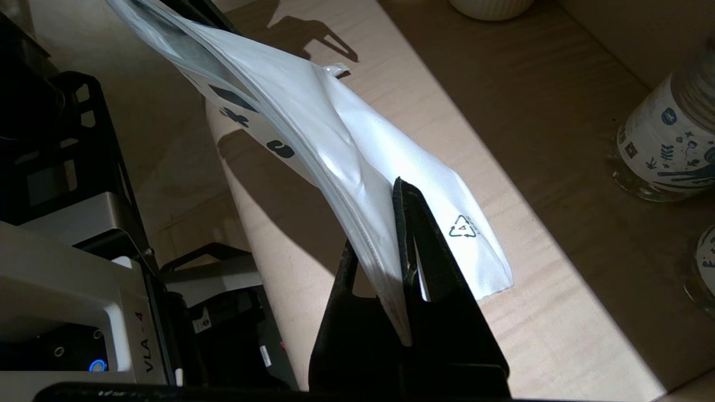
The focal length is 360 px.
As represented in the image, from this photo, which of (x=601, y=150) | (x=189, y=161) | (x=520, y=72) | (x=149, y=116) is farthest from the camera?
(x=149, y=116)

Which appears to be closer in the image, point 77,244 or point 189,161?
point 77,244

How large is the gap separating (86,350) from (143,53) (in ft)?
4.800

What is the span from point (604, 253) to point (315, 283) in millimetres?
204

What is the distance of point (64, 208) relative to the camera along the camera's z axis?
0.415 m

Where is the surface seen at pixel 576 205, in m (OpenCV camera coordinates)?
(0.162, 0.005, 0.268)

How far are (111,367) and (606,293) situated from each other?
0.405m

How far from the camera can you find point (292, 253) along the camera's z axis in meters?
0.275

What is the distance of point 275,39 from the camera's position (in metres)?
0.369

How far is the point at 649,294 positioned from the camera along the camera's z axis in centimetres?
23.8

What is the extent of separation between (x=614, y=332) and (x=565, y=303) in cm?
3.2

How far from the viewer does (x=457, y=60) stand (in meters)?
0.336

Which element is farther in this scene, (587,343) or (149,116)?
(149,116)

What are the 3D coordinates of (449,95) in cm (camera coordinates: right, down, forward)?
(8.1, -9.1, 32.0)

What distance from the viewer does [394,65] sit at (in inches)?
13.39

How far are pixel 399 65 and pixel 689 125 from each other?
21.8cm

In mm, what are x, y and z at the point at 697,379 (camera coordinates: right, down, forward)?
(203, 108, 215)

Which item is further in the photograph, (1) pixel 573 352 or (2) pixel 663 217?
(2) pixel 663 217

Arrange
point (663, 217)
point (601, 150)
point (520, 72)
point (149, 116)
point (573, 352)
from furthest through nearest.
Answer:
1. point (149, 116)
2. point (520, 72)
3. point (601, 150)
4. point (663, 217)
5. point (573, 352)

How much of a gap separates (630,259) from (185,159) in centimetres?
127.2

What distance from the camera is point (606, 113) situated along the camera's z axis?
11.76 inches

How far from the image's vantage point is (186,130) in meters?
1.290

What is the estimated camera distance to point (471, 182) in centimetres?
28.4
